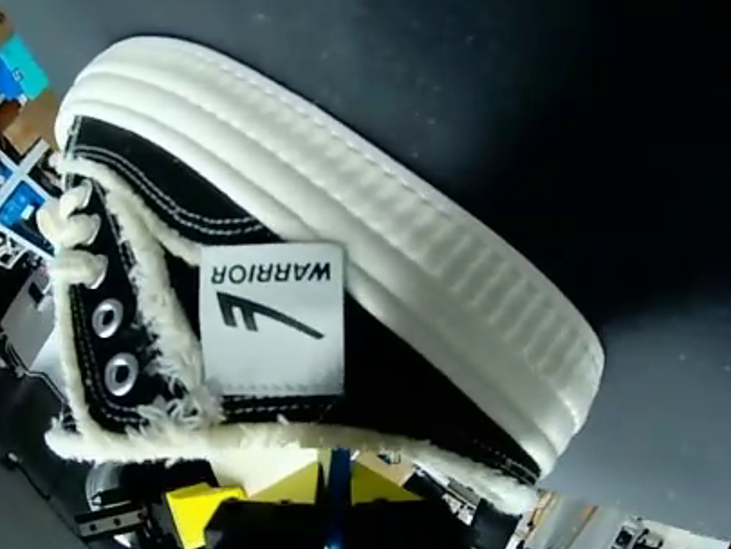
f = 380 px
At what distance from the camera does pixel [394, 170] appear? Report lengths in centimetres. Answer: 9.4 centimetres
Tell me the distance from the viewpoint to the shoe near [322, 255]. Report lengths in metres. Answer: 0.085 metres
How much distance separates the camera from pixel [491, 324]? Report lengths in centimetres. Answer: 8.5 centimetres
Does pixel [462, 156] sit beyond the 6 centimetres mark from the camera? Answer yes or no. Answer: Yes
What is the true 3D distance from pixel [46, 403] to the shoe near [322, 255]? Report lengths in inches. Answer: 179.8 inches
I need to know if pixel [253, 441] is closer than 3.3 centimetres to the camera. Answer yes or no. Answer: No
